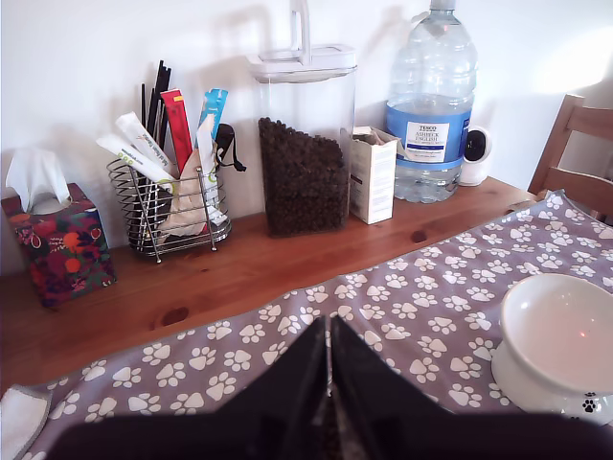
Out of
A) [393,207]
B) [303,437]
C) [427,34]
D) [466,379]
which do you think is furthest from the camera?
[393,207]

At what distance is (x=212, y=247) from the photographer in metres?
0.708

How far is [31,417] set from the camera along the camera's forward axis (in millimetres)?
420

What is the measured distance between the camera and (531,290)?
46.2 centimetres

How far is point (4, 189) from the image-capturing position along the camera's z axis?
0.595 metres

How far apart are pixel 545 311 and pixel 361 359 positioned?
17.10 inches

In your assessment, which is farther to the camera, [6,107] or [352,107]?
[352,107]

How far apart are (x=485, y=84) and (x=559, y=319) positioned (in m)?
0.649

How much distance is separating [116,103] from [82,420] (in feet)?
1.370

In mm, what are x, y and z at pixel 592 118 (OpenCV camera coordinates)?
(506, -212, 788)

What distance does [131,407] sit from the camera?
1.445ft

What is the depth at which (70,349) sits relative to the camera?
0.518 meters

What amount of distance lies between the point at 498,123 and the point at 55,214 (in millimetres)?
921

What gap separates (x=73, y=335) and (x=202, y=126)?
314mm

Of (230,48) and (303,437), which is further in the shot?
(230,48)

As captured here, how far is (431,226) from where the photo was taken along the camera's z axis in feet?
2.477

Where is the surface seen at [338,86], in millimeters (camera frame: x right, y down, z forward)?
(39, -228, 664)

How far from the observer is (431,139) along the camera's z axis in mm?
761

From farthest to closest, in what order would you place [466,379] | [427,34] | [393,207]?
1. [393,207]
2. [427,34]
3. [466,379]

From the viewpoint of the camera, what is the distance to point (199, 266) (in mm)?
665

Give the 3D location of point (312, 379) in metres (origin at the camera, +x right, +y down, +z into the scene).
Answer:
(0.000, 0.033, 0.099)

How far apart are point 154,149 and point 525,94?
0.855m

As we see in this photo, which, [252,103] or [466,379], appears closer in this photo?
[466,379]
